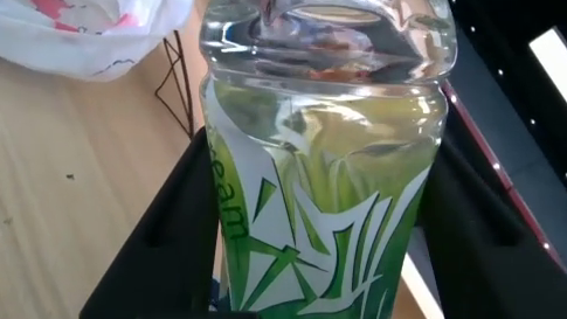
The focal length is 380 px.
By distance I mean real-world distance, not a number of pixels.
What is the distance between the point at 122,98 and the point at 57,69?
0.461 ft

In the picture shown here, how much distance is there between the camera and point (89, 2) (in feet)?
1.374

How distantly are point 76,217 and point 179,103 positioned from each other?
0.330 meters

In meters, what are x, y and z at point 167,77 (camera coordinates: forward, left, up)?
(0.588, 0.175, 0.125)

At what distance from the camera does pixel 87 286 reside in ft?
0.845

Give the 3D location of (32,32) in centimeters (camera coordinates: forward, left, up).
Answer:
(27.0, 17.5, 8.9)

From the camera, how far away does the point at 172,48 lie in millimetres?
604

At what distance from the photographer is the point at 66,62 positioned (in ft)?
0.992

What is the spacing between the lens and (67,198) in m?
0.285

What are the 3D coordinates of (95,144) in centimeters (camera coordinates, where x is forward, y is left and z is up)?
(35.0, 16.8, 1.4)

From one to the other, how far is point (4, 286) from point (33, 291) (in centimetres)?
1.6

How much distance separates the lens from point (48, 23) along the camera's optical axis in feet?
0.897

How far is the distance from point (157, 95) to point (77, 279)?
1.086 feet

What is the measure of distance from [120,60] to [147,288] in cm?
31.1

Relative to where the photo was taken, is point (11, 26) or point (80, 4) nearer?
point (11, 26)

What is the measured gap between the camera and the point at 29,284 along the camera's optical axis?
224 mm

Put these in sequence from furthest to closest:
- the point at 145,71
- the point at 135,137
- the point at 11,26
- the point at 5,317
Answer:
1. the point at 145,71
2. the point at 135,137
3. the point at 11,26
4. the point at 5,317

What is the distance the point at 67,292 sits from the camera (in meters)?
0.242

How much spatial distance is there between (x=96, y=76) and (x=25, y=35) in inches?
2.73

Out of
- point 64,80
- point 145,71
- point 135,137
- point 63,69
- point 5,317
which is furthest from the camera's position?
point 145,71

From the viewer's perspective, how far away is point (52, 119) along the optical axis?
12.38 inches

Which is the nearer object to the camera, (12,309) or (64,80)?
(12,309)
